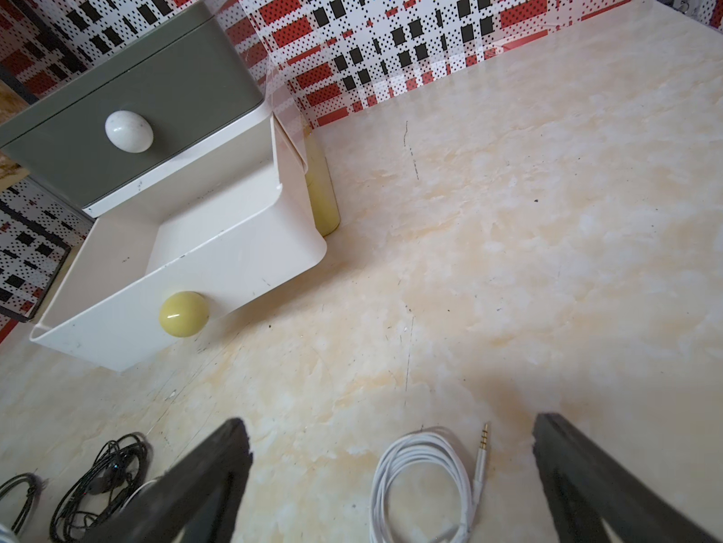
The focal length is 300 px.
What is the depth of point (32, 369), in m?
0.434
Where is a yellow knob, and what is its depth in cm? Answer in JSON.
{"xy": [183, 315], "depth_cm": 20.0}
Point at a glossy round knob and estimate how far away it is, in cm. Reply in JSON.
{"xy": [126, 127], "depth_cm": 23.2}
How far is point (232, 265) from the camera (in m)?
0.210
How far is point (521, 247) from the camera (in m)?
0.265
